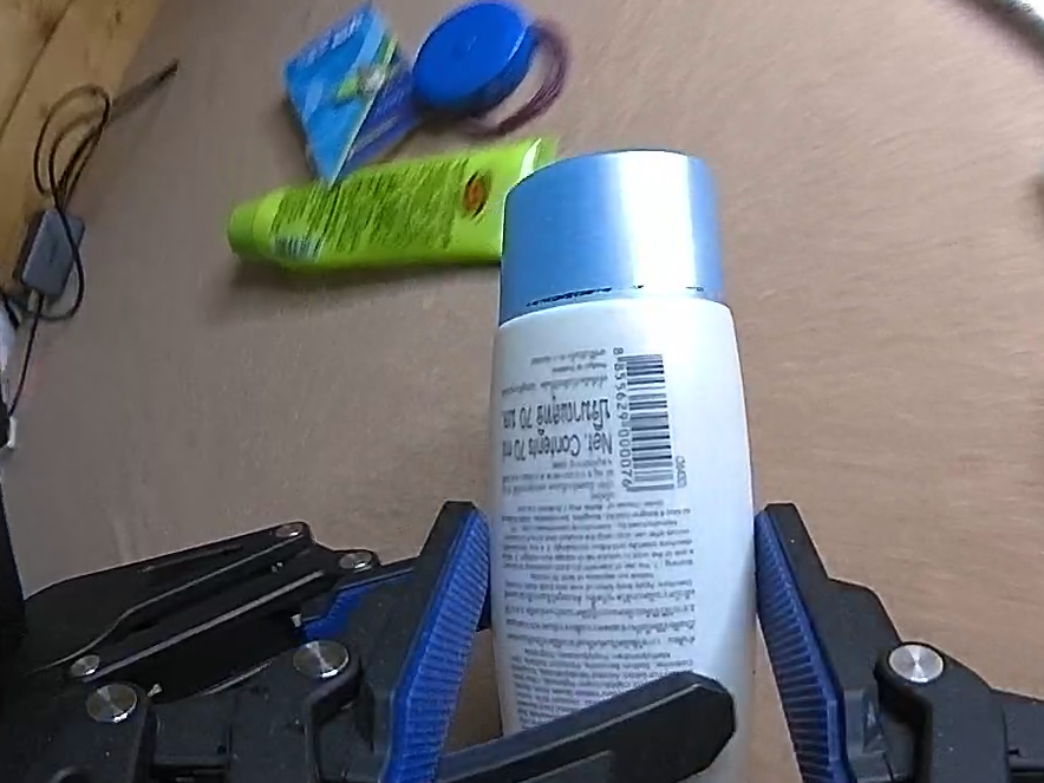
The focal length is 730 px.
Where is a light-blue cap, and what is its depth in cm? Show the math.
Location: (612, 232)
Endpoints: (503, 243), (716, 221)
Span in pixels = sqrt((716 - 503)^2 + (243 - 221)^2) = 214 px
Actual span ≈ 3.4 cm
Depth = focal length * actual span / span in pixels = 730 * 3.4 / 214 = 11.6 cm
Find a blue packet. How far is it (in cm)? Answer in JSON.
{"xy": [347, 80], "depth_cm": 30.0}
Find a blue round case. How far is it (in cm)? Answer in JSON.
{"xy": [477, 57], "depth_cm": 25.7}
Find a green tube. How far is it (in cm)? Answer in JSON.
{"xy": [389, 210], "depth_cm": 25.7}
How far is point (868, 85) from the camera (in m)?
0.195
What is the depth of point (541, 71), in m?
0.258
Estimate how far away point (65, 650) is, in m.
0.095
